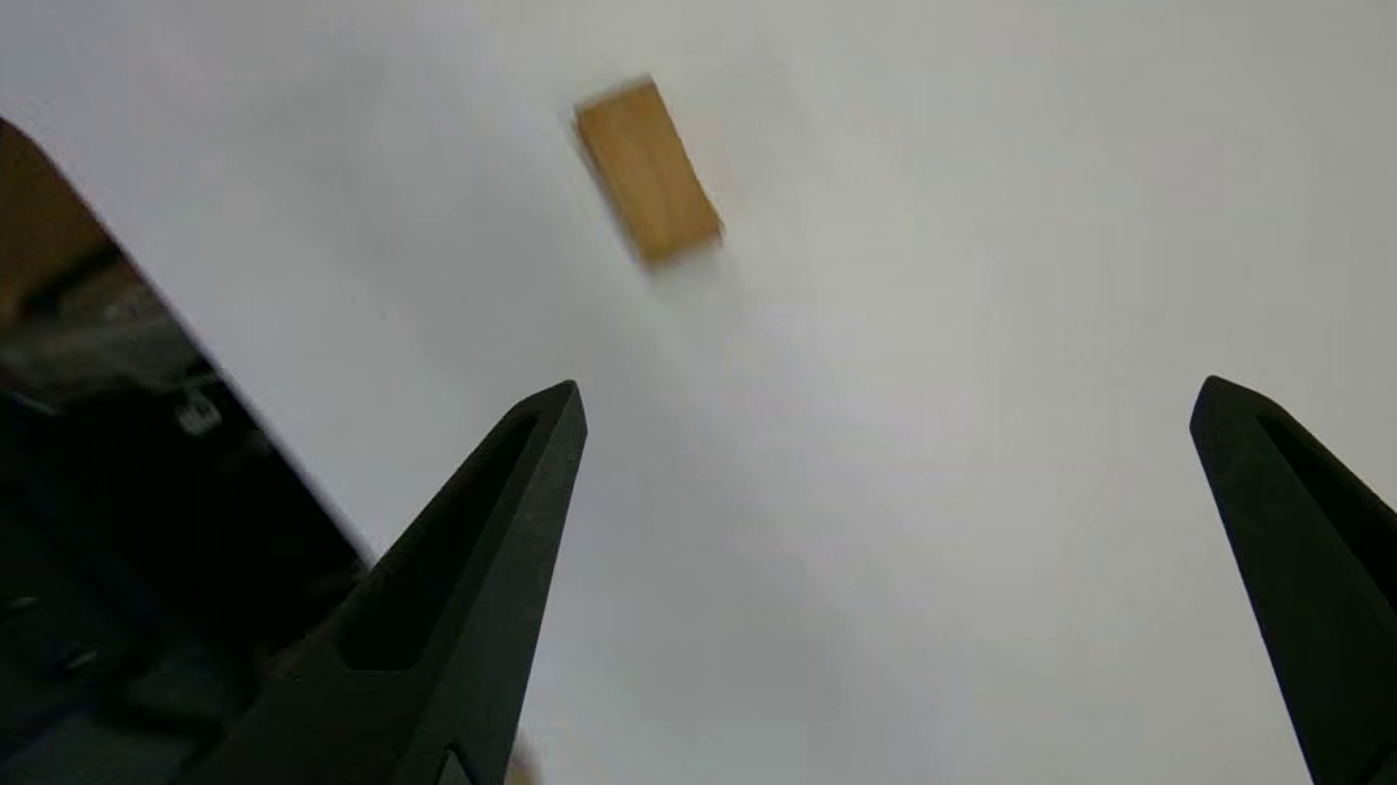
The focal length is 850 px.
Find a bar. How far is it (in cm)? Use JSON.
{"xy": [646, 170], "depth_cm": 32.2}
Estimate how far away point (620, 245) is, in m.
0.37
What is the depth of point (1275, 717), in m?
0.44
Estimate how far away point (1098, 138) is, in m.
0.39
